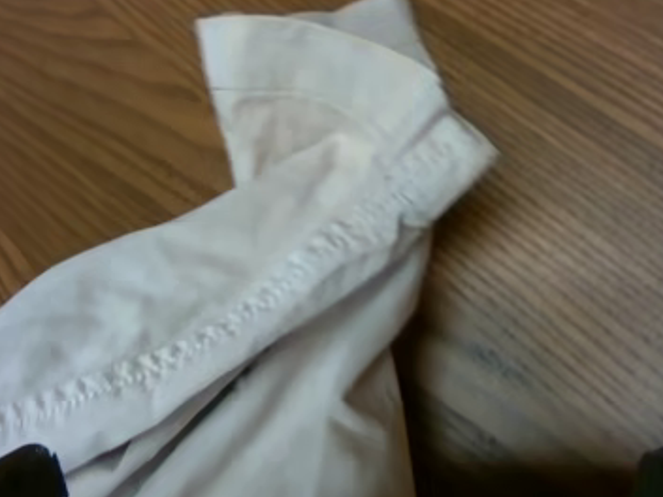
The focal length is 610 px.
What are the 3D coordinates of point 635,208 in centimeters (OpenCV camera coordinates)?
(10.8, -1.4, 21.5)

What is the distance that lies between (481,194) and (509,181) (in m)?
0.012

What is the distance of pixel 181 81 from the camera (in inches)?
11.67

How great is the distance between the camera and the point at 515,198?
0.230 m

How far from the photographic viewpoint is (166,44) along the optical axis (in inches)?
11.99

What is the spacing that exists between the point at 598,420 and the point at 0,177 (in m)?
0.306

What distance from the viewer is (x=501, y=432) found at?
0.705 feet

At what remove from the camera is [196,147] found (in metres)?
0.286

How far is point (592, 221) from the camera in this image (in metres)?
0.219

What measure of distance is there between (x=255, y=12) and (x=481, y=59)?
11.1 centimetres

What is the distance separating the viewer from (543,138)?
0.231 m

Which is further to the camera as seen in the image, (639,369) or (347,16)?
(347,16)

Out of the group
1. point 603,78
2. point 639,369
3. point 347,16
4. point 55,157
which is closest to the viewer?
point 639,369

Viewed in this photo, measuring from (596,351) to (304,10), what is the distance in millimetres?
192

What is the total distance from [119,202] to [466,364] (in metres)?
0.179

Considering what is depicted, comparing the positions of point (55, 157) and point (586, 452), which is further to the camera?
point (55, 157)

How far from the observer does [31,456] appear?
8.8 centimetres

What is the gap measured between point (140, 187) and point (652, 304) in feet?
0.734

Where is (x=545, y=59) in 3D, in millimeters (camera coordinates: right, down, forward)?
(84, -74, 237)

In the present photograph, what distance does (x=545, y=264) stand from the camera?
22.2 cm

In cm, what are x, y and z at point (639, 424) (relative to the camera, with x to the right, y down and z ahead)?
(10.3, 5.9, 20.1)

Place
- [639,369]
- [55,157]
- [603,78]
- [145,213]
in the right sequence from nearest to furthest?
[639,369]
[603,78]
[145,213]
[55,157]

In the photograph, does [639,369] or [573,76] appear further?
[573,76]
